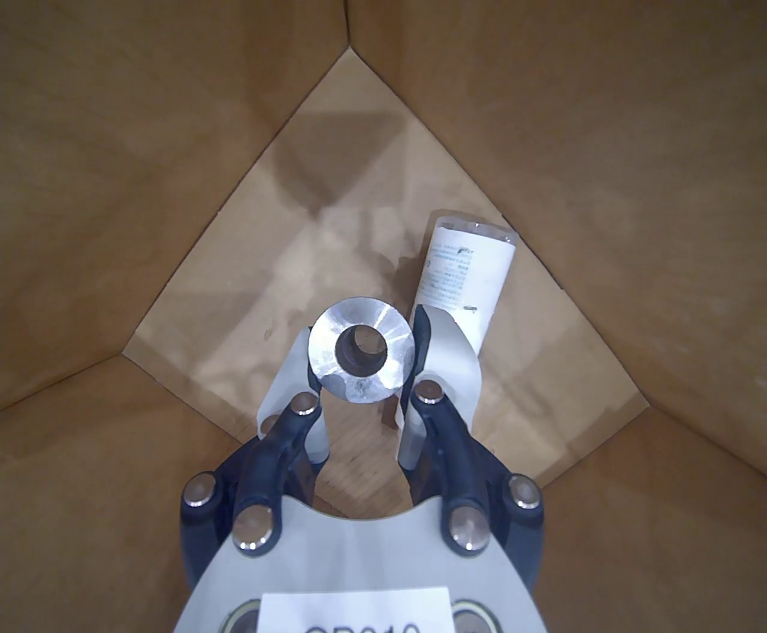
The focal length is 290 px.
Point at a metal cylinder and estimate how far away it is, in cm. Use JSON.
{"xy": [361, 370], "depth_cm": 10.2}
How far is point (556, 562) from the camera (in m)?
0.176
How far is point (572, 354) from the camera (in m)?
0.184
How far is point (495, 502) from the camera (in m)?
0.068
